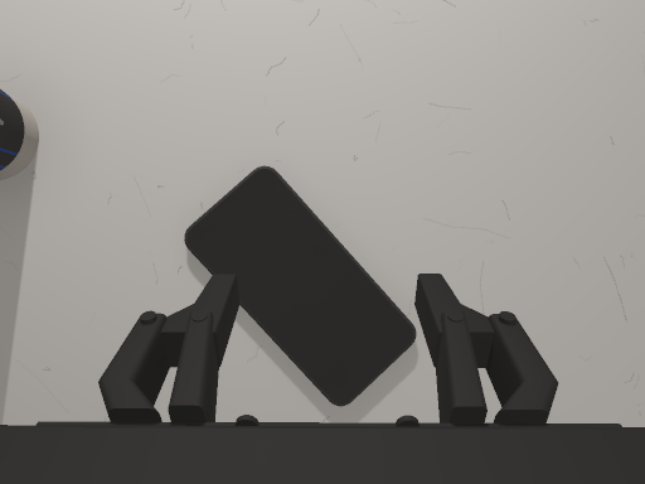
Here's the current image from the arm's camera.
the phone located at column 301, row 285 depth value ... 26.6 cm
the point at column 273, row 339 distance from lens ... 26.5 cm
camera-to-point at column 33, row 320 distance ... 25.8 cm
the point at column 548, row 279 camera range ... 29.1 cm
